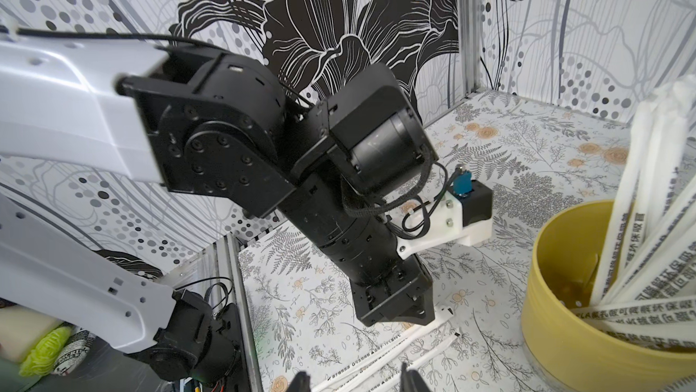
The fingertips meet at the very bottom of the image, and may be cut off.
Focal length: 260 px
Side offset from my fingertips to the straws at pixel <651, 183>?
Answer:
21.2 centimeters right
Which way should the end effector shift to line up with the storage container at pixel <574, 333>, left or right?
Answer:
right
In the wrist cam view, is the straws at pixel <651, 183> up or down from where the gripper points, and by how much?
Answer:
3.4 centimeters up
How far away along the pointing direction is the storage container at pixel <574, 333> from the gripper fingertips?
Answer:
approximately 6.9 centimeters
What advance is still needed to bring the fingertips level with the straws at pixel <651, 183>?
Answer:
approximately 12.4 centimeters
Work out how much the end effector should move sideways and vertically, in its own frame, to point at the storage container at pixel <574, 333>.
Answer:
14.5 centimeters right, 4.6 centimeters down
